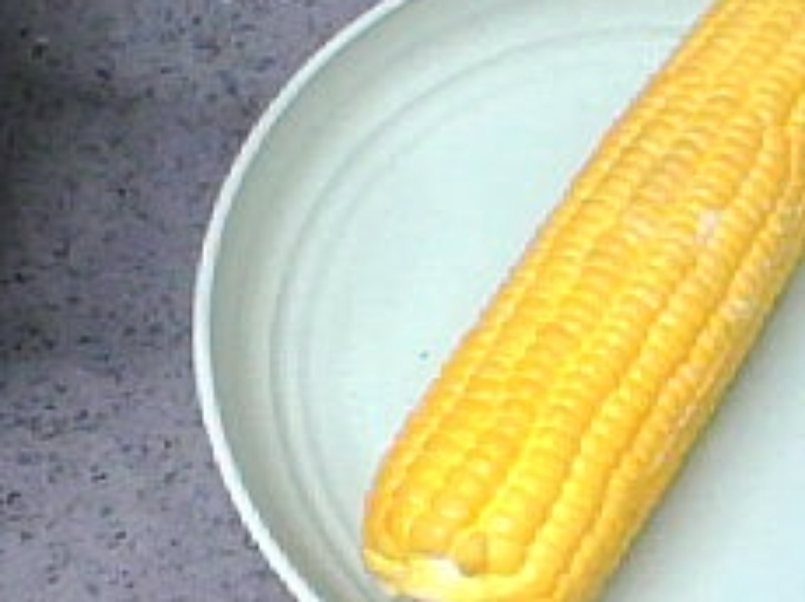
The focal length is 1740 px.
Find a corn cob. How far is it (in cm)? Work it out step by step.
Pixel: (519, 484)
Edges: (559, 207), (759, 331)
Size in pixels = sqrt((759 - 559)^2 + (331 - 207)^2) = 235 px
True size ≈ 4.5 cm
Depth = focal length * true size / size in pixels = 1740 * 4.5 / 235 = 33.3 cm
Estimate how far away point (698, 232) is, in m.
0.326
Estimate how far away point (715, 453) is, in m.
0.357
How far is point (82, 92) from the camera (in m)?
0.408
